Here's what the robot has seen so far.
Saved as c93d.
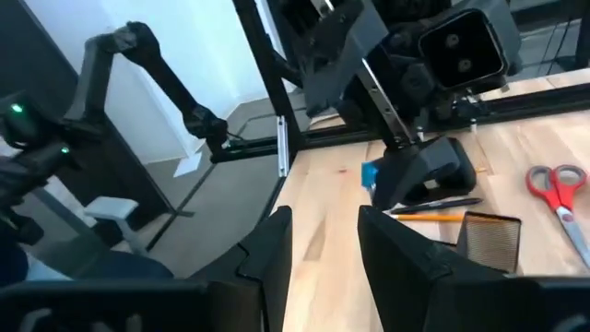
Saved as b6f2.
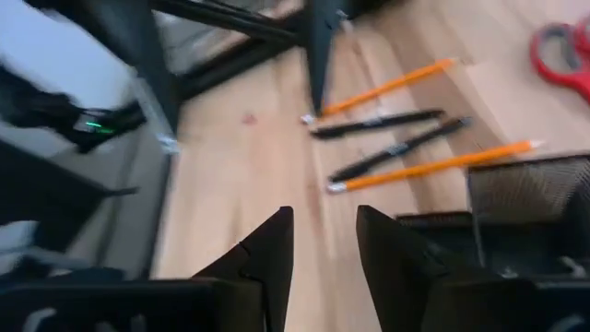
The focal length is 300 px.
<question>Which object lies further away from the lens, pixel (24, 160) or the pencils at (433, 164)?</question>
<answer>pixel (24, 160)</answer>
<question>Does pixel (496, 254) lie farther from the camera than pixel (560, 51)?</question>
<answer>no</answer>
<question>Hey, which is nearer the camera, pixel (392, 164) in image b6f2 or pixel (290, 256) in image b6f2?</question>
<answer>pixel (290, 256) in image b6f2</answer>
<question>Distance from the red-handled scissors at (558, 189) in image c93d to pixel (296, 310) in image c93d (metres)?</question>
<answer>0.42</answer>
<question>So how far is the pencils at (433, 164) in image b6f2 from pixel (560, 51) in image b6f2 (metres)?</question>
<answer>0.15</answer>
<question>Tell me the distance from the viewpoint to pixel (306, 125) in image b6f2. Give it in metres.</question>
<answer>0.37</answer>
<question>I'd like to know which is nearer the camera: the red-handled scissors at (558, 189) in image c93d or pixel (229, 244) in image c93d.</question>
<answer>red-handled scissors at (558, 189) in image c93d</answer>
